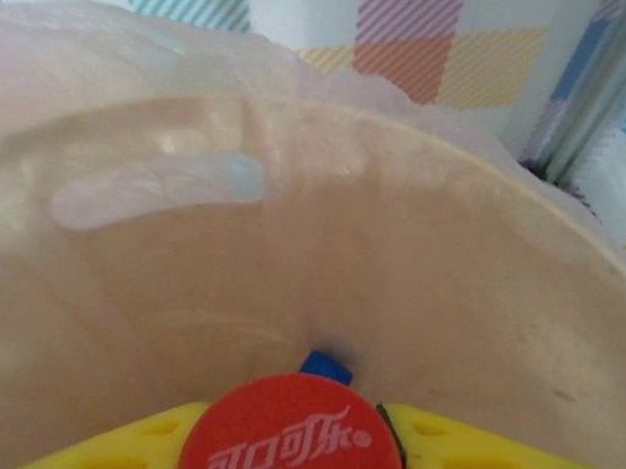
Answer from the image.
In this image, would the bin located at [146, 293] be right or left of the blue cap located at [325, 364]?
Left.
the spot where the bin located at [146, 293] is: what camera-relative move (left/right, up/down, forward/back) gets the plastic bottle located at [288, 456] there? Report lengths in inches.
2.8 inches to the left; 0.2 inches up; 6.8 inches forward.
For moving the blue cap located at [325, 364] to the bin located at [146, 293], state the direction in the image: up or down.
Up.
Quick one: is the plastic bottle closer to the lens than the blue cap located at [325, 364], or farther?
Closer.
